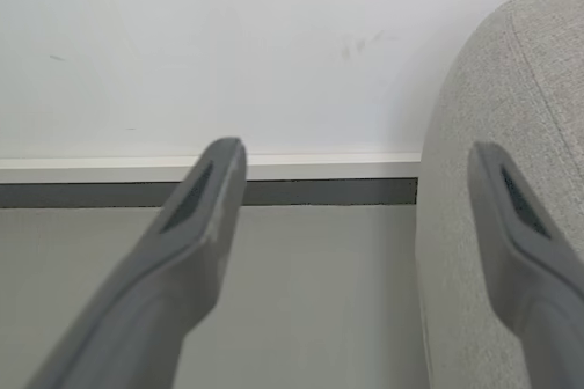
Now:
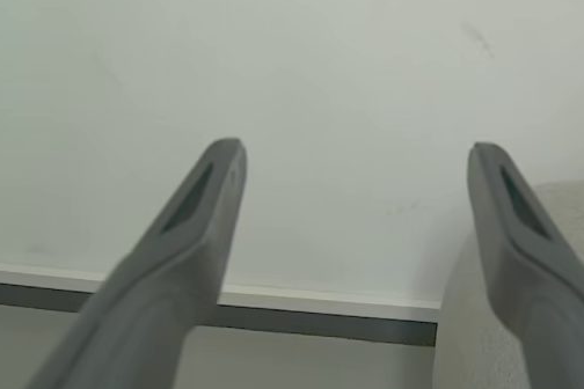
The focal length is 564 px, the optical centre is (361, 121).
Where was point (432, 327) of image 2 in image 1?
[412, 182]
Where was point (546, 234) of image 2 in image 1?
on the gripper
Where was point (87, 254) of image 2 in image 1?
out of view
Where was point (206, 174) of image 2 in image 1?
on the gripper
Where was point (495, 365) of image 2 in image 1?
hidden
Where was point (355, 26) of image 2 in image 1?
out of view
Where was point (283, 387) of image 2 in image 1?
[238, 271]
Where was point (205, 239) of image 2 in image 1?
on the gripper
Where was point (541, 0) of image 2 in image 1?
out of view
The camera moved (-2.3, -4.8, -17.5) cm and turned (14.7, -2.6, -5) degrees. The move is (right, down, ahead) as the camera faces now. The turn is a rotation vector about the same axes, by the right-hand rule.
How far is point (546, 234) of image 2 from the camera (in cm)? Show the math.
Same point in image 1: it moves with the camera, so can't triangulate
Depth by eye ≈ 8.4 cm
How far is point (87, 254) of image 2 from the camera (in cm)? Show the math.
Same point in image 1: out of view, so can't triangulate
Depth by eye ≈ 75.1 cm
